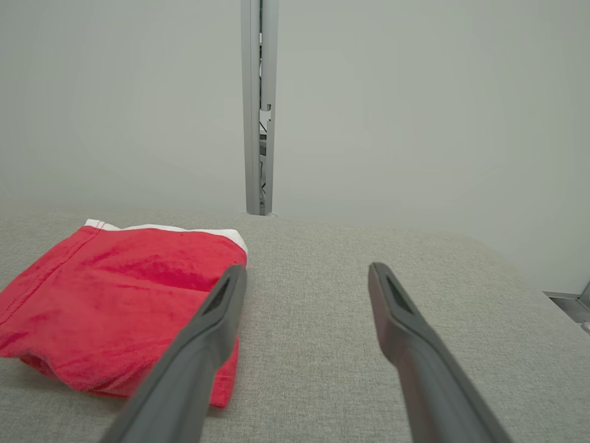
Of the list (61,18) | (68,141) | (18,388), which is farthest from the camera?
(68,141)

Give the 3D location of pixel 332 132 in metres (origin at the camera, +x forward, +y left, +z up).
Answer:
(0.689, -0.083, 0.202)

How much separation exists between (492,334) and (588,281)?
88.7 centimetres

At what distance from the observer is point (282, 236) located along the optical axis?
1.316 feet

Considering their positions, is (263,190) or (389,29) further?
(263,190)

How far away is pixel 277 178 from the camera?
74.4 cm

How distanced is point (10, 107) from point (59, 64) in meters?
0.170

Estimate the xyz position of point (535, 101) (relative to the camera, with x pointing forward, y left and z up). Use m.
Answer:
(0.639, -0.530, 0.264)

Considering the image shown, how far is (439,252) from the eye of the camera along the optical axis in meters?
0.412

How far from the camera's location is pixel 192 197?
761mm

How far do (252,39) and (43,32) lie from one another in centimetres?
43.4

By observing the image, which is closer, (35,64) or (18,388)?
(18,388)

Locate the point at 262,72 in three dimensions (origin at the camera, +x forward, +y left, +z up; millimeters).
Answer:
(643, 70, 318)

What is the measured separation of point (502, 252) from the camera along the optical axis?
2.644 feet

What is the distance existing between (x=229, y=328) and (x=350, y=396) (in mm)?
164

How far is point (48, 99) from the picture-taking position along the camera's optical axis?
2.180 ft

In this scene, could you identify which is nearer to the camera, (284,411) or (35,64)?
(284,411)

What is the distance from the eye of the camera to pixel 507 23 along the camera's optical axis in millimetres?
579

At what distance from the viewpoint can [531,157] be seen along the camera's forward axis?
0.691 metres

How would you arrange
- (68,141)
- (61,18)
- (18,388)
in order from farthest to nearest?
(68,141), (61,18), (18,388)

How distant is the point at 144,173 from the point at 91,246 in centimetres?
54.4

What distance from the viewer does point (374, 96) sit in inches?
25.63

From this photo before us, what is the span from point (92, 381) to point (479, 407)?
180 mm
